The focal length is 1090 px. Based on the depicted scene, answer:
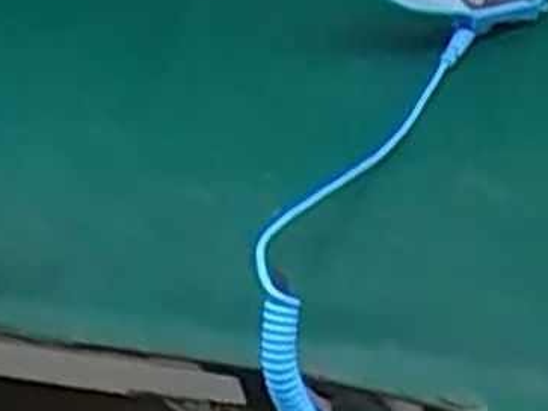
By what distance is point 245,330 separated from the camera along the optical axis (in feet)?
0.95

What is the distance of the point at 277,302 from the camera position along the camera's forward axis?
0.27 m

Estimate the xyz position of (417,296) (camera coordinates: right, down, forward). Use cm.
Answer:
(4.1, 2.6, 31.2)

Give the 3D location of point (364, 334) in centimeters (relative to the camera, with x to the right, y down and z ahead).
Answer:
(2.5, 3.6, 30.0)

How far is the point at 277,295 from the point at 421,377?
1.76 inches

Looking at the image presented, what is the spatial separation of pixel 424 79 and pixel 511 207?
0.07m

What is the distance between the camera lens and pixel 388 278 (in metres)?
0.32

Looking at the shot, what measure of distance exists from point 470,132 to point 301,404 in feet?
0.45

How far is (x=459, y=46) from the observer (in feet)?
1.32

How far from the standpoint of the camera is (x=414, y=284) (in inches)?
12.49

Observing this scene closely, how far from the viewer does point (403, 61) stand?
404 millimetres

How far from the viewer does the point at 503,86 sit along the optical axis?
39.8 centimetres

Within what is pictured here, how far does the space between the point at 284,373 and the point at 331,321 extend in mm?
31

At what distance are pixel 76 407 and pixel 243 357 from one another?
38.54 inches

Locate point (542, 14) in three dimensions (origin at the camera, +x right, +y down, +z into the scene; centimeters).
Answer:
(10.6, -7.6, 42.1)

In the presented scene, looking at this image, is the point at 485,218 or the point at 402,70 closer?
the point at 485,218

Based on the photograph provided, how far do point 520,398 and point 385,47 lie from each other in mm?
182

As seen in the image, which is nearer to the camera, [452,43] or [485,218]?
[485,218]

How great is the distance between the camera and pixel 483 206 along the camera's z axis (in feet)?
1.14

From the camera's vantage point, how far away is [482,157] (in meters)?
0.37
